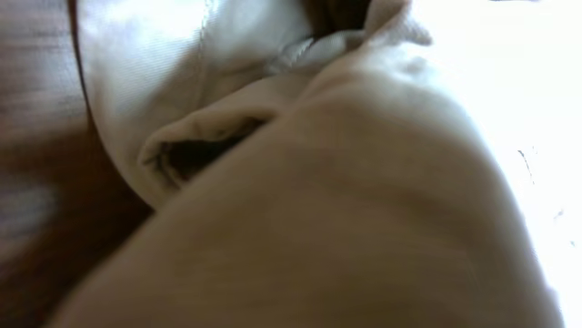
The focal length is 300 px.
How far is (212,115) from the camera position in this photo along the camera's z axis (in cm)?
10.1

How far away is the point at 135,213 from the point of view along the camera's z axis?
0.390ft

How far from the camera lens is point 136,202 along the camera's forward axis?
11.9 centimetres

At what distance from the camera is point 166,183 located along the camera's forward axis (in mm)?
109

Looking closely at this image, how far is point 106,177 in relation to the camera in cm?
11.2
